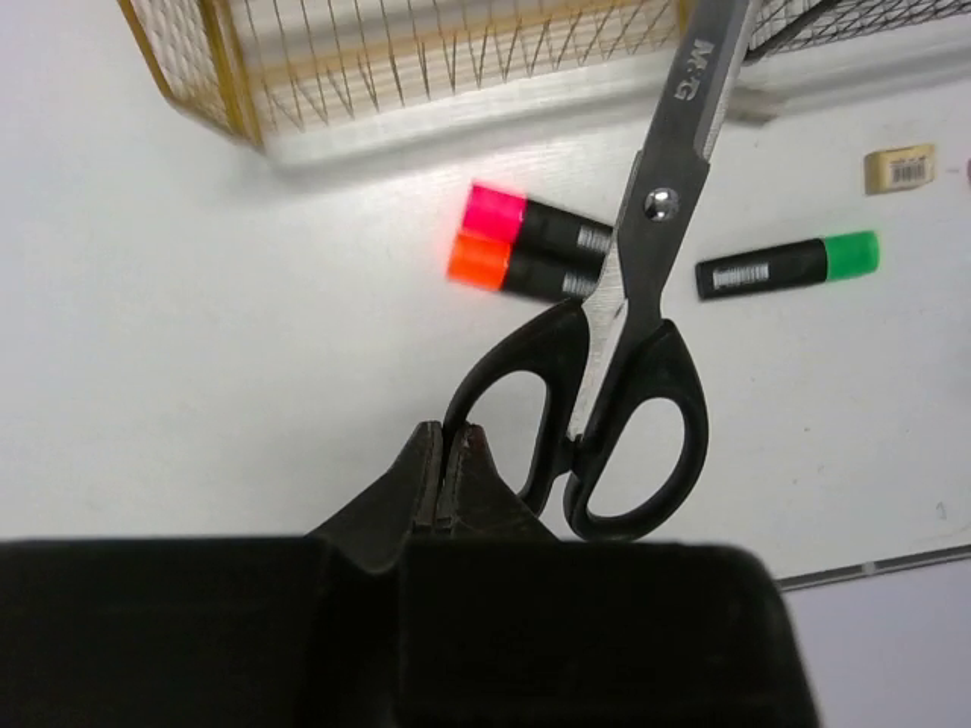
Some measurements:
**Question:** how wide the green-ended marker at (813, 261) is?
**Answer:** 0.026 m.

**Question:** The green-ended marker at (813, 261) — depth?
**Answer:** 0.347 m.

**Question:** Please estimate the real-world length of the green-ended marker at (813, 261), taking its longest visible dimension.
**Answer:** 0.108 m.

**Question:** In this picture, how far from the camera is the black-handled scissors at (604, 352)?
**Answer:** 0.134 m.

